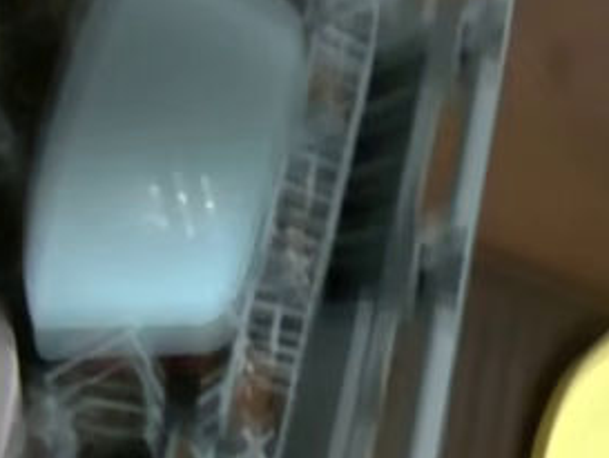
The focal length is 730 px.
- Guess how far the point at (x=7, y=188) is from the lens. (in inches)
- 10.5 inches.
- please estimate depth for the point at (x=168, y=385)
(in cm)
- 28.4 centimetres.
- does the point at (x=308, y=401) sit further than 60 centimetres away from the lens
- No.
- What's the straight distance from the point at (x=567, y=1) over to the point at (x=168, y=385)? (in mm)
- 327 millimetres.
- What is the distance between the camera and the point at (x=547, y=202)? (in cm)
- 40.5 centimetres.
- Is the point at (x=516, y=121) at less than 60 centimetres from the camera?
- Yes.
